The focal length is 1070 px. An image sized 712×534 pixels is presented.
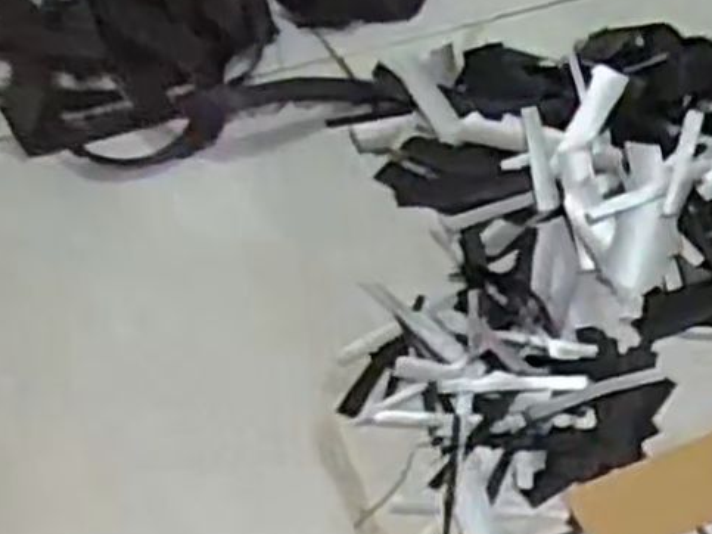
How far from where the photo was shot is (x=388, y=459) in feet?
1.65

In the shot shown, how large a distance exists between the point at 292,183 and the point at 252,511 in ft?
0.77

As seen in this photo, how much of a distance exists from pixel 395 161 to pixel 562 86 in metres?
0.13

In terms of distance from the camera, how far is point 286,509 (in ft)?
1.60

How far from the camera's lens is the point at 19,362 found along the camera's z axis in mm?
559

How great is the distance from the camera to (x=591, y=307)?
0.57 m

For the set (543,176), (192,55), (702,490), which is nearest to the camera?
(702,490)

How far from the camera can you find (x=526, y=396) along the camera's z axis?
523mm

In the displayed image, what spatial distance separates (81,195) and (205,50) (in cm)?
15.3

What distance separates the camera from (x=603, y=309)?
57.5 cm

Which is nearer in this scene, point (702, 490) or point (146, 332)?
point (702, 490)

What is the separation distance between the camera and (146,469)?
512 millimetres

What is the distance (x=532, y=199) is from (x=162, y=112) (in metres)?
0.25

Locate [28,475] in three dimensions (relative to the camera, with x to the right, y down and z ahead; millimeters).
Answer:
(-149, 95, 511)

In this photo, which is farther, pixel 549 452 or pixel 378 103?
pixel 378 103

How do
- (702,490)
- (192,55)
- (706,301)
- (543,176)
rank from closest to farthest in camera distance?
(702,490) → (706,301) → (543,176) → (192,55)

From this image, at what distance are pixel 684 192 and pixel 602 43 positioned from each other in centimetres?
14.8

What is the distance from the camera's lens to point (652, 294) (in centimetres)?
57.6

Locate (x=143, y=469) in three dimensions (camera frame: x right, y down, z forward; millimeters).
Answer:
(-98, 94, 512)

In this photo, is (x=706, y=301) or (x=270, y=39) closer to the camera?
(x=706, y=301)

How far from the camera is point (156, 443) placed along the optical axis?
523 mm

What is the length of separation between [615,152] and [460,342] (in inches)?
7.03

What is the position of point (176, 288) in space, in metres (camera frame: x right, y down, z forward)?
(-0.097, 0.011, 0.596)
